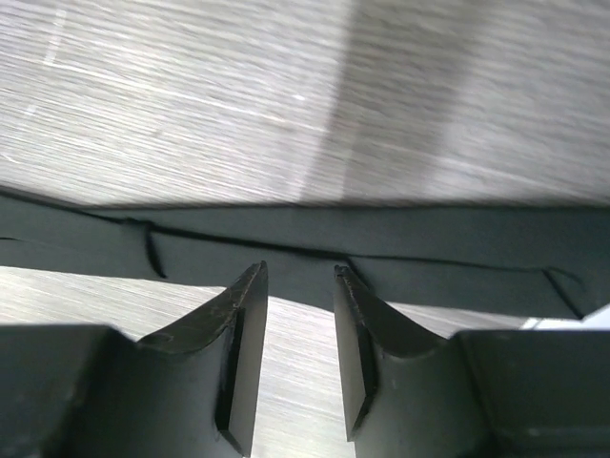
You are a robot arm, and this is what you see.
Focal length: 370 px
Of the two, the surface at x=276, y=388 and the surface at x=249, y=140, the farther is the surface at x=276, y=388.
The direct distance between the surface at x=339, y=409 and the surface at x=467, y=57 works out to 258 millimetres.
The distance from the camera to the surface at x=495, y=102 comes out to 129 millimetres.
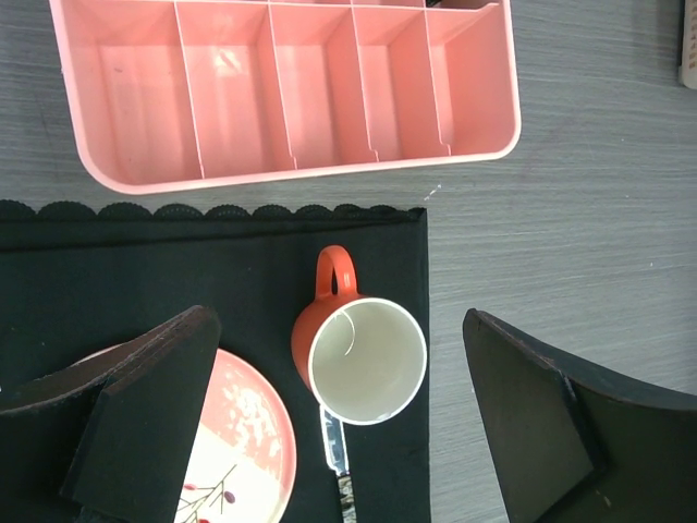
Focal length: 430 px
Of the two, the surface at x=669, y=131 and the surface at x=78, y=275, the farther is the surface at x=669, y=131.
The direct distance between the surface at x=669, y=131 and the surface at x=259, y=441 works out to 573 millimetres.
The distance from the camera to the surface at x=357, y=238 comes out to 368 millimetres.
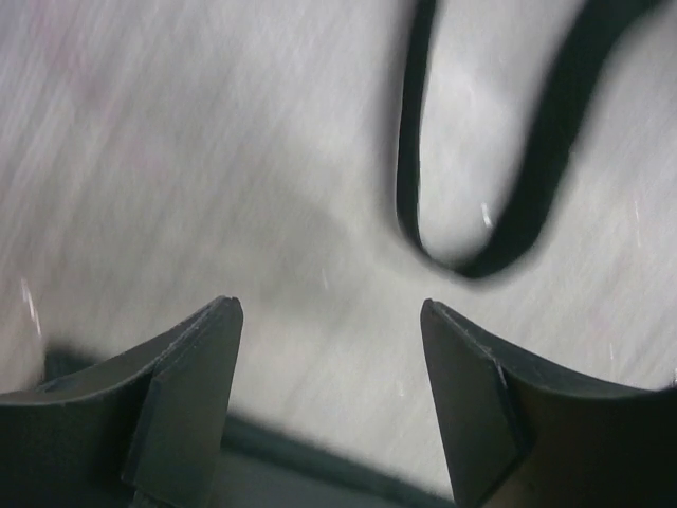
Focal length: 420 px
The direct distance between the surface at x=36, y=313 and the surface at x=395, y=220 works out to 186 millimetres.
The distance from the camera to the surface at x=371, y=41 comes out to 196 millimetres.
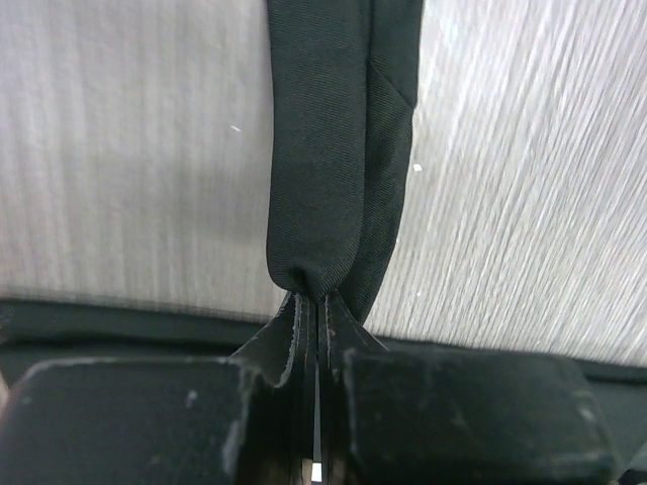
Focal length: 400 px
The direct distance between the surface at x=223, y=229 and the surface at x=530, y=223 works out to 142 millimetres.
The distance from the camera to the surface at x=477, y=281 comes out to 196 millimetres.
